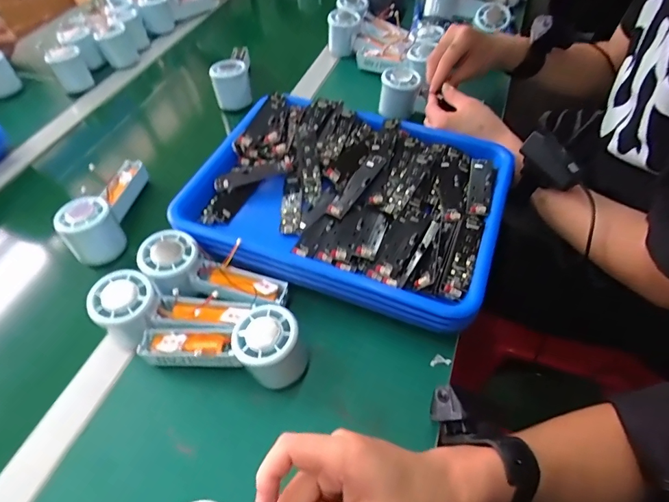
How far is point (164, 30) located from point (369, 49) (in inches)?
17.83

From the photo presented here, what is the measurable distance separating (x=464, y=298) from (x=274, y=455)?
218mm

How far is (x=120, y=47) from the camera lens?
2.505 feet

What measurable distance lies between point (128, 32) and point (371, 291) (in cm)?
70.3

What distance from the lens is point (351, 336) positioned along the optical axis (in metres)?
0.410

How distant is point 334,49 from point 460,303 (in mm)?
574

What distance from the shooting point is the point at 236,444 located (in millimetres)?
374

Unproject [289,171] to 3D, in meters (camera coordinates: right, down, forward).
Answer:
(-0.052, -0.093, 0.490)

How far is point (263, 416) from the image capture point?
1.250ft

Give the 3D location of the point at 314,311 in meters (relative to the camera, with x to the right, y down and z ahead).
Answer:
(-0.020, 0.062, 0.431)

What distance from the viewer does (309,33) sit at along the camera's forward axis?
1133mm

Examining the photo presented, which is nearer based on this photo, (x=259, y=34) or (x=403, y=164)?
(x=403, y=164)

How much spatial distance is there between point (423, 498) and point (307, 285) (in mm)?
214

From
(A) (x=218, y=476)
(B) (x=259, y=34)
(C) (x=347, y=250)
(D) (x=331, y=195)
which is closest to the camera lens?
(A) (x=218, y=476)

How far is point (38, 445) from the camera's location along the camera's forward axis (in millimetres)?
422

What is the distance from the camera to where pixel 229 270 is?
0.433 metres

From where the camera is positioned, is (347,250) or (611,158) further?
(611,158)

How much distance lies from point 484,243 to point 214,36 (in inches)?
37.93

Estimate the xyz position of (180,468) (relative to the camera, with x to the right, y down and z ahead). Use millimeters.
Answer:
(-133, 188, 363)

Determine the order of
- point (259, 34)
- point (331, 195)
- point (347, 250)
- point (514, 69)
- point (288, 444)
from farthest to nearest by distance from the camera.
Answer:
point (259, 34), point (514, 69), point (331, 195), point (347, 250), point (288, 444)

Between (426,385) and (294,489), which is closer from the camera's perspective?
(294,489)

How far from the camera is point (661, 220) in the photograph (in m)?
0.380

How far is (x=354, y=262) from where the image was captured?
1.394ft
